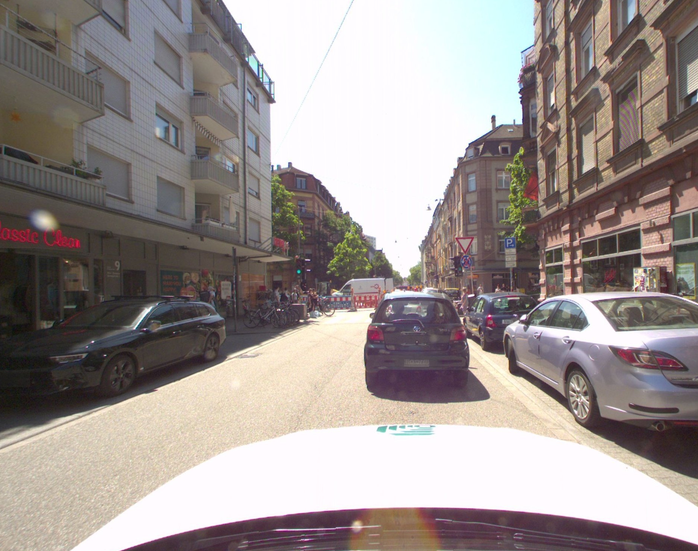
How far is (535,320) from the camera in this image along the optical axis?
5.20 meters

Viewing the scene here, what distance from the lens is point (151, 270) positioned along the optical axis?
1518 cm

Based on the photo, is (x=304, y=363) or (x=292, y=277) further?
(x=292, y=277)

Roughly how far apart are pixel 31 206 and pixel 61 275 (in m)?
4.49

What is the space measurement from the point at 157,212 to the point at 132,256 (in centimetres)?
184

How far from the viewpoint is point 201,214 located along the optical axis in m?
19.9

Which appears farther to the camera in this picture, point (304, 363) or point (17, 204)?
point (17, 204)

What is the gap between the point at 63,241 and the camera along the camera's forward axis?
38.0 feet

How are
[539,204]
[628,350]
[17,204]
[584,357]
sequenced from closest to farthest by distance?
[628,350] < [584,357] < [17,204] < [539,204]

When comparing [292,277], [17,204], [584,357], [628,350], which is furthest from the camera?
[292,277]

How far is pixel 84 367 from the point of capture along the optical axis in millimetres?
6131

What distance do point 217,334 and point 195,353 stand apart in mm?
943

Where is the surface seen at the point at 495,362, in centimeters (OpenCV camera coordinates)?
(307, 179, 718)

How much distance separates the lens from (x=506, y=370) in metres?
6.33

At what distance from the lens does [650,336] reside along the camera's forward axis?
3.21 meters

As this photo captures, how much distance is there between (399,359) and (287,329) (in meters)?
10.9

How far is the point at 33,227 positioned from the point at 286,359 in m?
7.61

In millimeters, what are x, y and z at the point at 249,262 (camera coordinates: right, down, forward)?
(-5627, -735, 22385)

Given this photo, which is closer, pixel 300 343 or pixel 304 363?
pixel 304 363

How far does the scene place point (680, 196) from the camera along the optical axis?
25.4 ft

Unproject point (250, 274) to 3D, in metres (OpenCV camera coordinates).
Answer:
(-5.90, -0.07, 23.66)

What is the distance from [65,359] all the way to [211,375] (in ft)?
7.05

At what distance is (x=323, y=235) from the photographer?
52.6 metres
